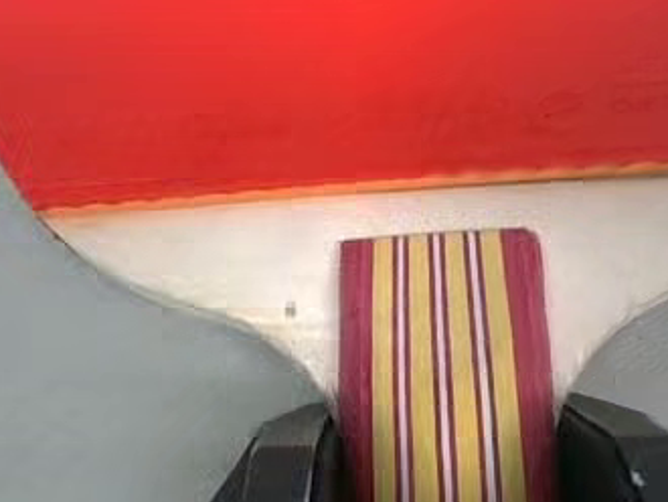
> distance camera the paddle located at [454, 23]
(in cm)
Roughly 11.4 cm from the viewpoint.
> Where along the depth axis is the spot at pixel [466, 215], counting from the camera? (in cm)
Looks like 10.2 cm.
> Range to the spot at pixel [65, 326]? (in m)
About 0.121 m.
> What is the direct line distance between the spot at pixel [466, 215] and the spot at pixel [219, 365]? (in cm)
Straight line: 4.2 cm.
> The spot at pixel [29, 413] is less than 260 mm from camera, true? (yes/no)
yes
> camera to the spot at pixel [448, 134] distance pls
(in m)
That's 0.108 m.
